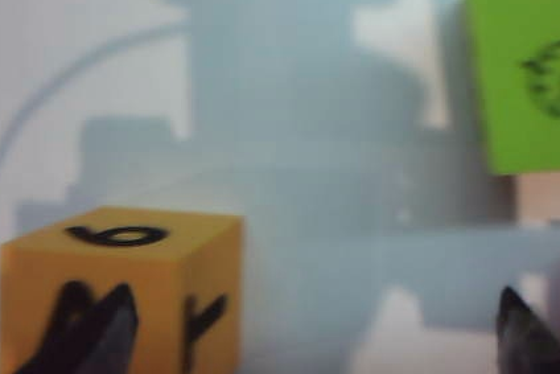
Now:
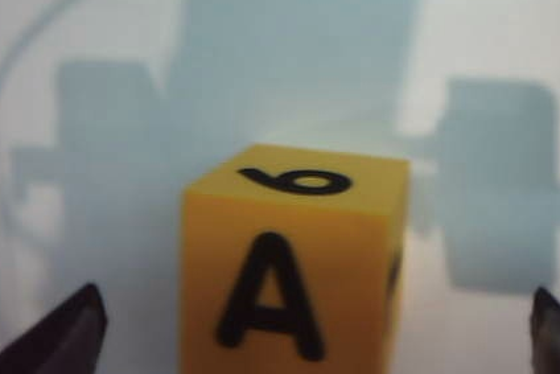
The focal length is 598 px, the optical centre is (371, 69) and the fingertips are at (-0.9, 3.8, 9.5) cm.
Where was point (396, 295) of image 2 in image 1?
[217, 338]
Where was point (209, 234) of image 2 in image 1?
[22, 284]
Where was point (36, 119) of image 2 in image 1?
out of view
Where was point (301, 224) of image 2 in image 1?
[102, 272]
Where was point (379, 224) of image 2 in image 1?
[168, 270]
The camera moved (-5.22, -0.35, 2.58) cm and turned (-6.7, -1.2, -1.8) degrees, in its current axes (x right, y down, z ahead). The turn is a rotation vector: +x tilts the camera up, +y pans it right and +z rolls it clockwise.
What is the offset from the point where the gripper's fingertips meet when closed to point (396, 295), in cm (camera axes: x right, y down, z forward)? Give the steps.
In image 1: (217, 338)
Lens distortion: small
Corrected for the turn = (217, 338) rotated by (6.7, 1.2, 1.8) degrees = (230, 252)
Parallax in x = 230 - 396 = -166 px
Pixels from centre = 230 - 371 = -141 px
Depth = (focal length × move right - pixels from centre × move ahead) / parallax = (598 × (-5.22) - (-141) × 2.58) / (-166) = (-3121.56 - (-363.78)) / (-166) = -2757.78 / (-166) = 16.6 cm
Right of the camera = (x - centre x) × depth / focal length = (396 - 371) × 16.6 / 598 = 0.7 cm
Down from the camera = (y - centre y) × depth / focal length = (295 - 69) × 16.6 / 598 = 6.3 cm
Offset = (right, down, depth) - fingertips = (0.7, 6.3, 16.6) - (-0.9, 3.8, 9.5) = (1.6, 2.5, 7.1) cm
Would the fingertips close on that exact spot? no
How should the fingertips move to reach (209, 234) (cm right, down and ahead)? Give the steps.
In image 1: (22, 284)
Lens distortion: small
Corrected for the turn = (22, 284) rotated by (6.7, 1.2, 1.8) degrees = (44, 196)
Parallax in x = 44 - 209 = -165 px
Pixels from centre = 44 - 371 = -327 px
Depth = (focal length × move right - pixels from centre × move ahead) / parallax = (598 × (-5.22) - (-327) × 2.58) / (-165) = (-3121.56 - (-843.66)) / (-165) = -2277.9 / (-165) = 13.8 cm
Right of the camera = (x - centre x) × depth / focal length = (209 - 371) × 13.8 / 598 = -3.7 cm
Down from the camera = (y - centre y) × depth / focal length = (234 - 69) × 13.8 / 598 = 3.8 cm
Offset = (right, down, depth) - fingertips = (-3.7, 3.8, 13.8) - (-0.9, 3.8, 9.5) = (-2.8, 0.0, 4.3) cm
Would the fingertips close on that exact spot? no
